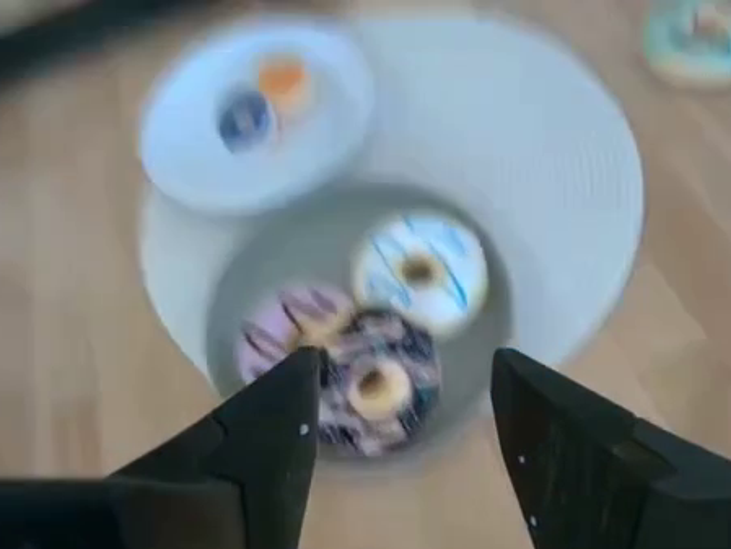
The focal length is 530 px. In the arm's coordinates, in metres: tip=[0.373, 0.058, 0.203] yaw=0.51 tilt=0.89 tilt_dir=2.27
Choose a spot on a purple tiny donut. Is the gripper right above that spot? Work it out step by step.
Purple tiny donut: at (303, 303)
Spot straight below the gripper: (465, 508)
Gap right in the image: about -0.087 m
Gap up in the image: about 0.116 m
Image right, in the arm's axes = (cos(yaw), sin(yaw)) = (cos(0.51), sin(0.51)) = (0.873, 0.488)
Image up, in the arm's axes = (-sin(yaw), cos(yaw)) = (-0.488, 0.873)
Move = gap right * image right + gap up * image up = -0.087 * (0.873, 0.488) + 0.116 * (-0.488, 0.873) = (-0.133, 0.059) m
Goal = tip + move = (0.373, 0.058) + (-0.133, 0.059) = (0.240, 0.117) m
Distance to move = sqrt((-0.133)^2 + 0.059^2) = 0.145 m
Lined up (within 0.02 m)? 0.145 >= 0.02, so no
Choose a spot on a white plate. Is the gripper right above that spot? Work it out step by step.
White plate: at (230, 184)
Spot straight below the gripper: (465, 508)
Gap right in the image: about -0.158 m
Gap up in the image: about 0.234 m
Image right, in the arm's axes = (cos(yaw), sin(yaw)) = (cos(0.51), sin(0.51)) = (0.873, 0.488)
Image up, in the arm's axes = (-sin(yaw), cos(yaw)) = (-0.488, 0.873)
Move = gap right * image right + gap up * image up = -0.158 * (0.873, 0.488) + 0.234 * (-0.488, 0.873) = (-0.252, 0.127) m
Goal = tip + move = (0.373, 0.058) + (-0.252, 0.127) = (0.121, 0.185) m
Distance to move = sqrt((-0.252)^2 + 0.127^2) = 0.282 m
Lined up (within 0.02 m)? 0.282 >= 0.02, so no
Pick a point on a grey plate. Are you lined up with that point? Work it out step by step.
Grey plate: at (303, 245)
Spot straight below the gripper: (465, 508)
Gap right in the image: about -0.097 m
Gap up in the image: about 0.173 m
Image right, in the arm's axes = (cos(yaw), sin(yaw)) = (cos(0.51), sin(0.51)) = (0.873, 0.488)
Image up, in the arm's axes = (-sin(yaw), cos(yaw)) = (-0.488, 0.873)
Move = gap right * image right + gap up * image up = -0.097 * (0.873, 0.488) + 0.173 * (-0.488, 0.873) = (-0.169, 0.104) m
Goal = tip + move = (0.373, 0.058) + (-0.169, 0.104) = (0.204, 0.162) m
Distance to move = sqrt((-0.169)^2 + 0.104^2) = 0.198 m
Lined up (within 0.02 m)? 0.198 >= 0.02, so no
